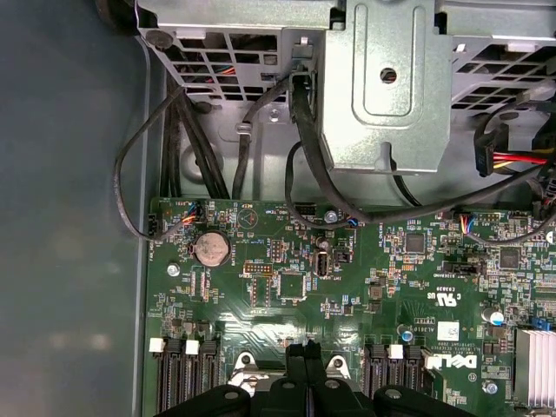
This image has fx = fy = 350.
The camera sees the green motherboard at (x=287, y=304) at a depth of 8.2 inches.
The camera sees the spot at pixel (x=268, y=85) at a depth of 7.5 inches.
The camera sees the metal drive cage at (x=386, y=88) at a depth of 5.0 inches.
